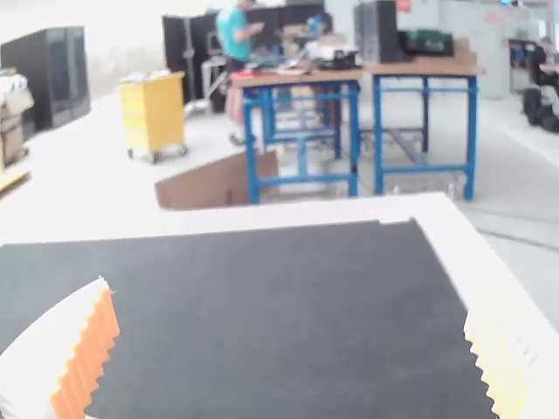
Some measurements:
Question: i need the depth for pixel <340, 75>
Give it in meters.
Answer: Roughly 2.82 m

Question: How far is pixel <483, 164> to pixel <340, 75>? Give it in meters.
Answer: Roughly 2.19 m

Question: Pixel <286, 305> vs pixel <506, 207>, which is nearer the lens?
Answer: Pixel <286, 305>

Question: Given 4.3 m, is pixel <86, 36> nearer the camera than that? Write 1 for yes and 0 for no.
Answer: 0

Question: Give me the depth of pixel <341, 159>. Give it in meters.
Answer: Roughly 4.45 m

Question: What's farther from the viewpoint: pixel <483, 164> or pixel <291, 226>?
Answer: Pixel <483, 164>

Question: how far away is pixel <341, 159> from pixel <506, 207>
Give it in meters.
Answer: Roughly 1.71 m

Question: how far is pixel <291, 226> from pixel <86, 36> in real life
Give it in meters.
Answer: Roughly 7.57 m

